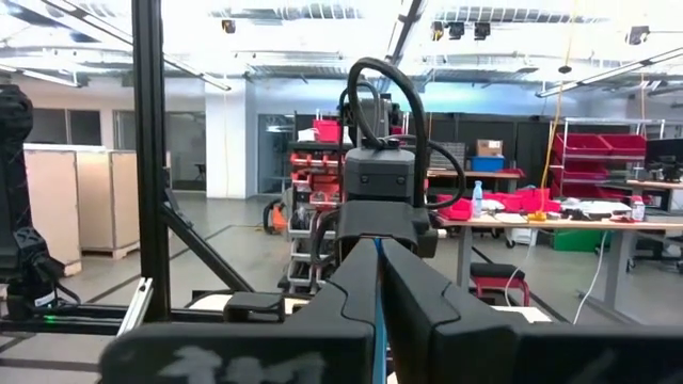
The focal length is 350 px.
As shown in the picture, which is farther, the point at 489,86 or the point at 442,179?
the point at 489,86

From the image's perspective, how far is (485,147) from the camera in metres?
4.343

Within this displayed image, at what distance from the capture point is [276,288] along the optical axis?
268.0 centimetres

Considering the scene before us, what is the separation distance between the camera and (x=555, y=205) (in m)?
2.340

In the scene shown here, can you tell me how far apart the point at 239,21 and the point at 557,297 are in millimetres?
4604

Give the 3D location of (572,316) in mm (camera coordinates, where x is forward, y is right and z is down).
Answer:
(2474, 1667, 892)

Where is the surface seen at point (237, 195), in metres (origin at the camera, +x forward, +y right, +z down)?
(5.265, -1.616, 0.033)

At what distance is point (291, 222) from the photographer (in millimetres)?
2219

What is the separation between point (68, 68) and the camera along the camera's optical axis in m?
4.709

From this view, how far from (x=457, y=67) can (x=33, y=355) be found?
16.756 feet

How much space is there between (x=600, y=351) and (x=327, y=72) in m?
5.400

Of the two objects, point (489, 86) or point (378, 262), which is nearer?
point (378, 262)

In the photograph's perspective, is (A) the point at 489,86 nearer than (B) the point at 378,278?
No

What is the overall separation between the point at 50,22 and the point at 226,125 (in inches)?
92.22

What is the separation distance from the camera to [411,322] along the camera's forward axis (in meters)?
0.071

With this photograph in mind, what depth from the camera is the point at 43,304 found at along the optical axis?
1.997 feet

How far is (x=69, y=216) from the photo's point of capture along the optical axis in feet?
9.766
